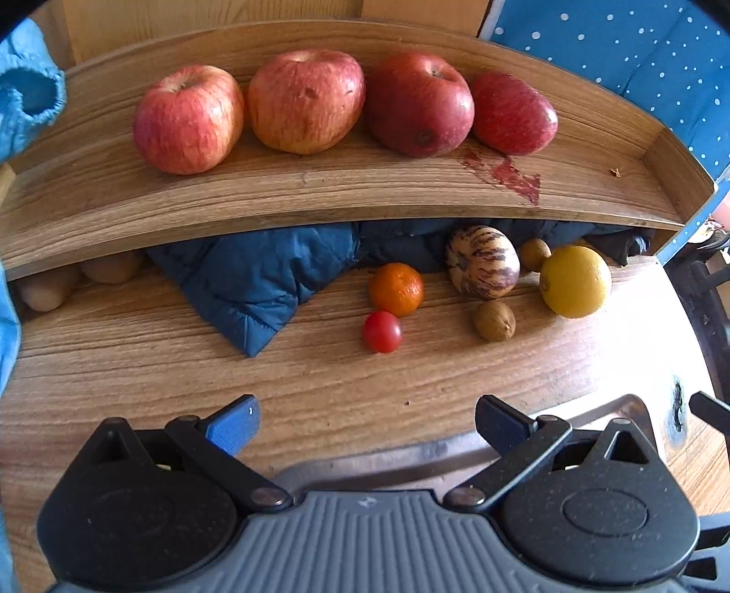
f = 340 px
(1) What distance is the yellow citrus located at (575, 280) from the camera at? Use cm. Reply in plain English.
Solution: The camera is separated from the yellow citrus located at (575, 280) by 20.5 centimeters.
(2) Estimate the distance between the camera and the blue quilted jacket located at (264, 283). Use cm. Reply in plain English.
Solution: Relative to the camera, the blue quilted jacket located at (264, 283) sits at a depth of 18.1 centimeters.
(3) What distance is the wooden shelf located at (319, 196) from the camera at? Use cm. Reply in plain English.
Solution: Measured from the camera, the wooden shelf located at (319, 196) is 16.5 centimeters away.
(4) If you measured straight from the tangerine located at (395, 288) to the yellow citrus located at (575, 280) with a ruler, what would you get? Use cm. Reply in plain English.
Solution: Straight-line distance, the tangerine located at (395, 288) to the yellow citrus located at (575, 280): 12.9 centimeters.
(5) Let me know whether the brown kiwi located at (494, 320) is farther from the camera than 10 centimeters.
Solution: yes
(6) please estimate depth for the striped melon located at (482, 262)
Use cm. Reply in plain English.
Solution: The camera sees the striped melon located at (482, 262) at a depth of 19.6 centimeters.
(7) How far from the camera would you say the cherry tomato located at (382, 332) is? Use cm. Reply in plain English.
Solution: In this image, the depth of the cherry tomato located at (382, 332) is roughly 19.1 centimeters.
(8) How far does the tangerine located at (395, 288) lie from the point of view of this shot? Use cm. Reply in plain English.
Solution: The depth of the tangerine located at (395, 288) is 19.7 centimeters.
